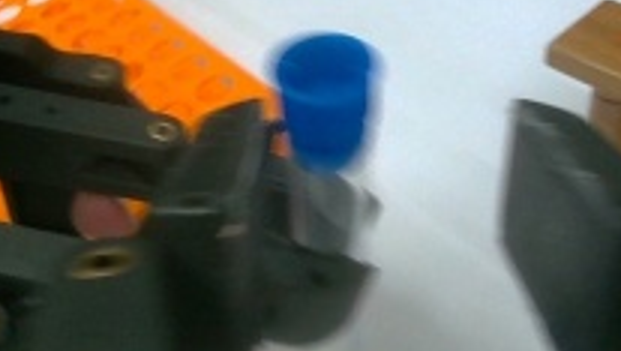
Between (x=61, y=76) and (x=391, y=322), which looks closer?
(x=61, y=76)

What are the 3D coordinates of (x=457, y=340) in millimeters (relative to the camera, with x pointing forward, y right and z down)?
(243, 54, 60)

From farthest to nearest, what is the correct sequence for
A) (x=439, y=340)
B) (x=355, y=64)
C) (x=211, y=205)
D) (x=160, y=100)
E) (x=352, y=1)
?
(x=352, y=1) → (x=160, y=100) → (x=439, y=340) → (x=355, y=64) → (x=211, y=205)

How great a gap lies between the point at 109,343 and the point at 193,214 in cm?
1.9

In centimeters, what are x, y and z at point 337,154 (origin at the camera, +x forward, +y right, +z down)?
(10.4, 0.4, -0.3)

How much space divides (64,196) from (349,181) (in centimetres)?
8.2

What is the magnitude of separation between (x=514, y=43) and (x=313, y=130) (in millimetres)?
276

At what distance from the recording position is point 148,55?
0.316 metres

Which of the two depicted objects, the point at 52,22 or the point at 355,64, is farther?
the point at 52,22

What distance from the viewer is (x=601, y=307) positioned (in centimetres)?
7.5

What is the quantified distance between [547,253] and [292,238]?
0.054m

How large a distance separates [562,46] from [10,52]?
16.5cm

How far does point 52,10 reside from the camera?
36.6 cm

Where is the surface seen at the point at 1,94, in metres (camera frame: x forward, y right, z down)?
(0.140, -0.066, -0.018)

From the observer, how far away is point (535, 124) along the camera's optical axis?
9.2cm

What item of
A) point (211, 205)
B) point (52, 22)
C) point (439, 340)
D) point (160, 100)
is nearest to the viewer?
point (211, 205)

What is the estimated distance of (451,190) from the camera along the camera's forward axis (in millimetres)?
288

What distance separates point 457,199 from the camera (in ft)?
0.933

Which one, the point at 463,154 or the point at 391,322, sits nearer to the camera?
the point at 391,322

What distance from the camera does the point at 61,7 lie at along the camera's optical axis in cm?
36.6

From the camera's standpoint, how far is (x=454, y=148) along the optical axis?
304 millimetres

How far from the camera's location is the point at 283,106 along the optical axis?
99 mm

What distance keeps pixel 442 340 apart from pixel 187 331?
0.179m
